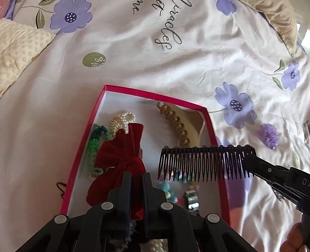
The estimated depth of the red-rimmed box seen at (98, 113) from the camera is 245 mm.
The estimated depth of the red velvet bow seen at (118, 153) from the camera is 157 mm.
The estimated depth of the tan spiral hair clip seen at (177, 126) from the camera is 257 mm.
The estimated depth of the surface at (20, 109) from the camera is 193 mm.
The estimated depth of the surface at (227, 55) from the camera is 429 mm.
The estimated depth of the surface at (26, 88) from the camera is 223 mm.
